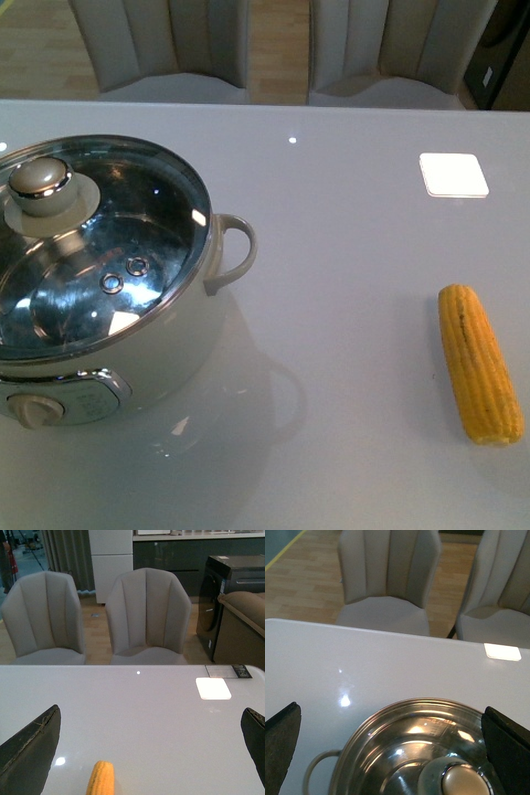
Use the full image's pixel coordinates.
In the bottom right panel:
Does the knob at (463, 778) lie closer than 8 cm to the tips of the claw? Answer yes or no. No
